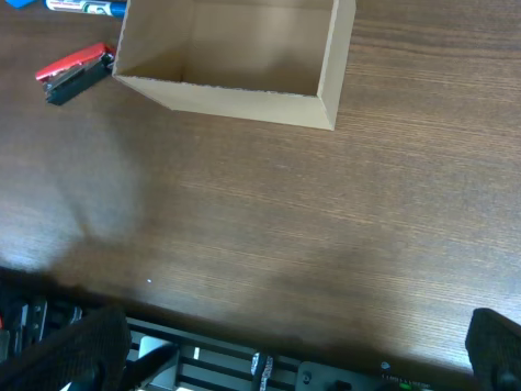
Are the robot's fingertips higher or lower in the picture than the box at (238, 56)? In the picture, the robot's fingertips appear lower than the box at (238, 56).
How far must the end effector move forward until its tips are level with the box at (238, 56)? Around 35.9 cm to go.
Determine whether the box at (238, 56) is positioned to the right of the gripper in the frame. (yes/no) No
